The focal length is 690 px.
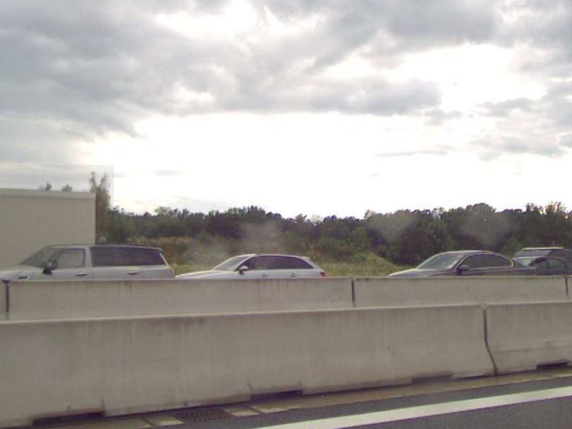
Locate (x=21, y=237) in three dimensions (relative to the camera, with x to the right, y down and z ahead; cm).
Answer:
(-878, 72, 2282)

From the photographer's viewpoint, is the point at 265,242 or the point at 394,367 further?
the point at 265,242

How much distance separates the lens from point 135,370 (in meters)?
6.12

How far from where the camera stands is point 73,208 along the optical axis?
23.8 m

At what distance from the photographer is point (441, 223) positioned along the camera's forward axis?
7104cm

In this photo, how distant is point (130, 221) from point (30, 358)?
4755 cm

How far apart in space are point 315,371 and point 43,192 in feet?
60.7

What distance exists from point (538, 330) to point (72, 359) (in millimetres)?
5928

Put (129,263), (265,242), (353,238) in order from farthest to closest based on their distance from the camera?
(353,238)
(265,242)
(129,263)

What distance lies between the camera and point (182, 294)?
1111 centimetres

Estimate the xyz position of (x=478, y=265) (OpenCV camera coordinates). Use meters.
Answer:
(4.06, 1.05, 14.50)

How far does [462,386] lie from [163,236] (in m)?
56.2

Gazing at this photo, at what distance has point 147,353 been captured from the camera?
6.21m

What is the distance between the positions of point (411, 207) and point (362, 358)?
66.9 metres

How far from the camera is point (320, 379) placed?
699 cm

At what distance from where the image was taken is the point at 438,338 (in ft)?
26.2

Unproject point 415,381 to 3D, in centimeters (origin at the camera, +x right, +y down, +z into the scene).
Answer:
(144, 178, 755)

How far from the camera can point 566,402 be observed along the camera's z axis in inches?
262

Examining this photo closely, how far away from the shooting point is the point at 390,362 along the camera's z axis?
24.6 feet

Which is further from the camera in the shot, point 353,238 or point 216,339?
point 353,238

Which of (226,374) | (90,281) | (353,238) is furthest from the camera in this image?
(353,238)

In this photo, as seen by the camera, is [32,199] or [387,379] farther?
[32,199]

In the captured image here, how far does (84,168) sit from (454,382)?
62.3 feet
